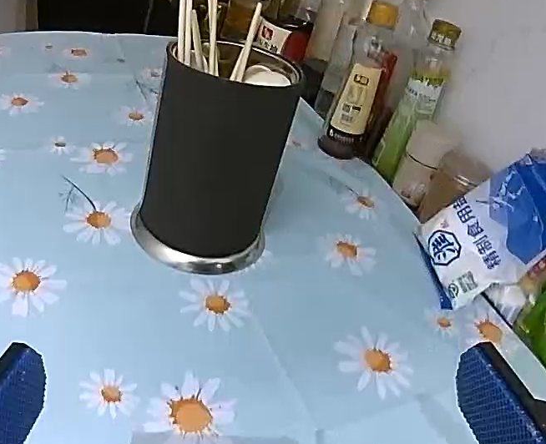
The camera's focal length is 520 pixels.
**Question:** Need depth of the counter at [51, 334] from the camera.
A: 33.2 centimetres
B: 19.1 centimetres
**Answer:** A

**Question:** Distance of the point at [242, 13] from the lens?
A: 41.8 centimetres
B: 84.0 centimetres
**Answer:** B

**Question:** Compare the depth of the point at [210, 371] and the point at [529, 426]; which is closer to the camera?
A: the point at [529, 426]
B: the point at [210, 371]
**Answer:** A

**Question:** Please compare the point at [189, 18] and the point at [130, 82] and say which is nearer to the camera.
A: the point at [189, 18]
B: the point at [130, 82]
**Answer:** A

